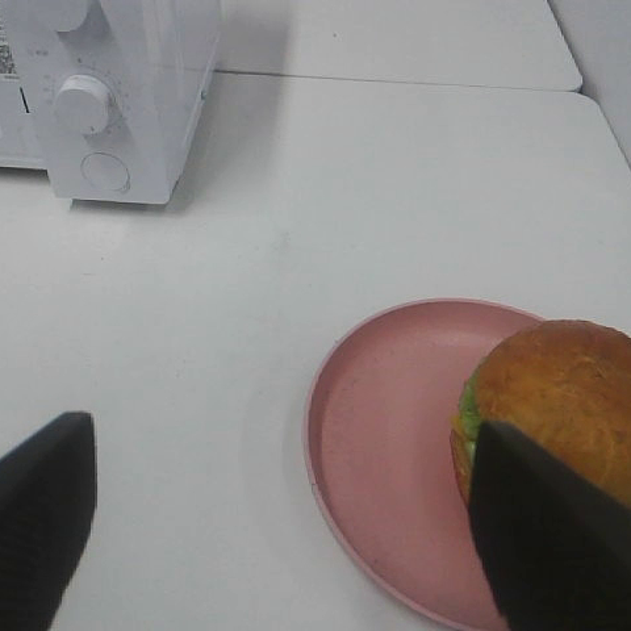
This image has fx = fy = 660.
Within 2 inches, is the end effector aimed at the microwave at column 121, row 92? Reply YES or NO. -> NO.
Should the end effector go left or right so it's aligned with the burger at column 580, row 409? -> right
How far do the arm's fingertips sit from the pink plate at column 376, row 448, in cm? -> 28.6
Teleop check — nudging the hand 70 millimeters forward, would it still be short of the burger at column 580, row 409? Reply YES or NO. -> YES.
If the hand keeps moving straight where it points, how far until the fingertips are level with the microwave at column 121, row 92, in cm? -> 36.7
